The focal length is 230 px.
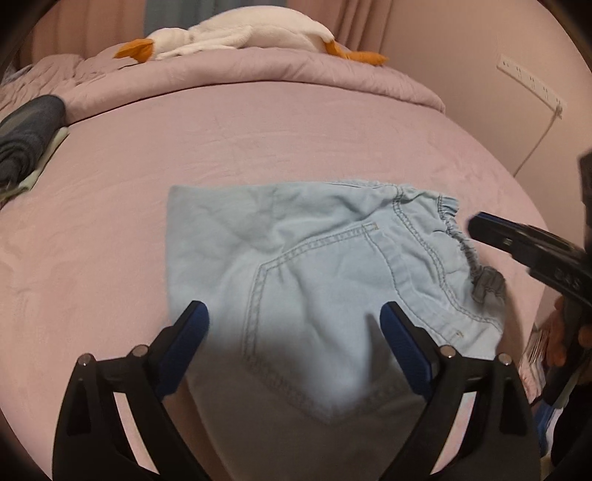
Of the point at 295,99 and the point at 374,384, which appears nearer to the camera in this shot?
the point at 374,384

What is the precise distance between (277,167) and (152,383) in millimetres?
211

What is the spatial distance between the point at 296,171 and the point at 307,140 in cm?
7.3

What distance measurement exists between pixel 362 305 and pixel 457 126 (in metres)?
0.804

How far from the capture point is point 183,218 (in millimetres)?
128

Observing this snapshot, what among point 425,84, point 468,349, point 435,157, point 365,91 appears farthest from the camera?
point 425,84

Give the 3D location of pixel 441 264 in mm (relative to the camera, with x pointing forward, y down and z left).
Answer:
(135, 16, -101)

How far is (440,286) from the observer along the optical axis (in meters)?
0.130

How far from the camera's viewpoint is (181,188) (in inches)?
5.34

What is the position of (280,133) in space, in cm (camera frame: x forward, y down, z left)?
(26.9, -14.0, 2.1)

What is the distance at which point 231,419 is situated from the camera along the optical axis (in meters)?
0.076

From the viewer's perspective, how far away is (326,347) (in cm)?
10.4

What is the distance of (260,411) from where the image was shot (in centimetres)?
8.1

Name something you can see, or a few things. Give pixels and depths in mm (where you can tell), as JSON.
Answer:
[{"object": "white plush goose", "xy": [241, 35]}, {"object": "rolled duvet", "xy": [258, 74], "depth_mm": 398}, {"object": "power strip", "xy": [529, 79]}]

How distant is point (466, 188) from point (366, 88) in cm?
41.1

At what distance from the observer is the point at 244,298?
0.375ft

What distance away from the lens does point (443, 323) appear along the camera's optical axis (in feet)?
0.372
